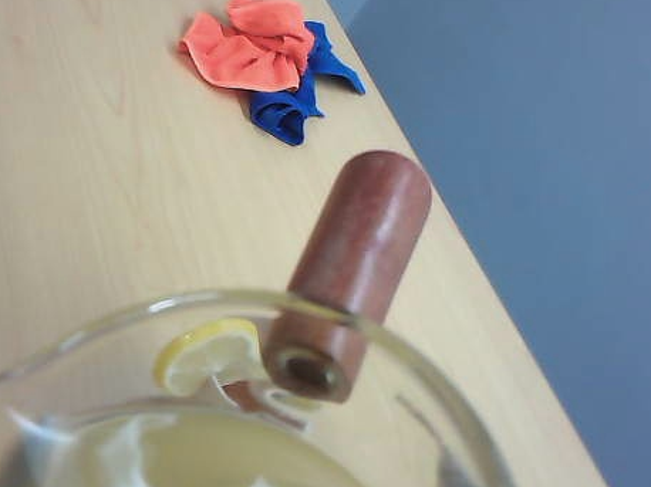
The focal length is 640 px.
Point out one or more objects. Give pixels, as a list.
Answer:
- cup (211,446)

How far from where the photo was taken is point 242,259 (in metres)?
0.502

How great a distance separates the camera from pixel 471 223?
2.016 metres

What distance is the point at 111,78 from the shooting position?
54.4 centimetres

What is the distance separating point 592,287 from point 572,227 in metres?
0.167

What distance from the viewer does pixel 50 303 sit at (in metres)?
0.384

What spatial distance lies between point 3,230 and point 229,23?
0.416 meters

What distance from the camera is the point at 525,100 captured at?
1.887 metres

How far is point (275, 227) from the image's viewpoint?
1.800 feet

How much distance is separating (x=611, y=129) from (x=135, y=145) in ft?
4.826

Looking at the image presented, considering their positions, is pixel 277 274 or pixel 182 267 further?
pixel 277 274

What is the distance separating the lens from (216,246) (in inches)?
19.44

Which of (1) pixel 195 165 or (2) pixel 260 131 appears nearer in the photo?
(1) pixel 195 165

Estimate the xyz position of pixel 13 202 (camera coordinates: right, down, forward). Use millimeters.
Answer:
(-199, -26, 412)

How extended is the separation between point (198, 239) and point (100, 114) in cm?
13.1

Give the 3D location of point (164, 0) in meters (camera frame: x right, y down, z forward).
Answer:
(-0.170, -0.257, 0.672)

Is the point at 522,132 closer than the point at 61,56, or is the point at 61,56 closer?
the point at 61,56

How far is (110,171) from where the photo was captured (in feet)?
1.565
